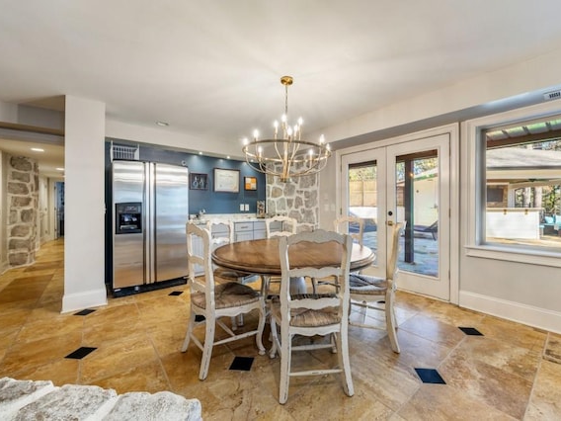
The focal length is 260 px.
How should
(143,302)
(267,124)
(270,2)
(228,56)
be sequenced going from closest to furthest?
(270,2) < (228,56) < (143,302) < (267,124)

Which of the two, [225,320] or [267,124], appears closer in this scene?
[225,320]

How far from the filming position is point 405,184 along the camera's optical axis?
3.34m

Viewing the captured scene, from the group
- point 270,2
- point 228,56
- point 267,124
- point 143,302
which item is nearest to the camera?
point 270,2

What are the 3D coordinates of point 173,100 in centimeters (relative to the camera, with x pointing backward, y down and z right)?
(-291, -122, -119)

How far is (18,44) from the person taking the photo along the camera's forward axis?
1979 millimetres

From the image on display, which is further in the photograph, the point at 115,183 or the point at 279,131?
the point at 279,131

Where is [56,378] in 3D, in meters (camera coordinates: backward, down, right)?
(-1.74, 1.10, -1.46)

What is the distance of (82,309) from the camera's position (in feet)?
9.42

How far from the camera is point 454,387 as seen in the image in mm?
1561

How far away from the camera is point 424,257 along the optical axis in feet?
10.6

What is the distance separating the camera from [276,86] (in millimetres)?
2555

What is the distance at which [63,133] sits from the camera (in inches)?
135

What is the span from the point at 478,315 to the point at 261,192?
3865mm

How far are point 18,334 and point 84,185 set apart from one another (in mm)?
1487

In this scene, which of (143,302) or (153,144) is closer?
(143,302)

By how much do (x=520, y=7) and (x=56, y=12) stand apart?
112 inches

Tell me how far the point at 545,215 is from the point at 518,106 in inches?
43.9

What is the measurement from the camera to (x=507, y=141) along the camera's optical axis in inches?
106

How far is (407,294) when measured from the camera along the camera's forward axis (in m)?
3.24

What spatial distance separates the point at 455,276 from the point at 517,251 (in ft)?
2.05

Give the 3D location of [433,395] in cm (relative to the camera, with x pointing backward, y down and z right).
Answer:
(-150, 110, 91)

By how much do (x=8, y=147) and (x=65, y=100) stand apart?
2.40m
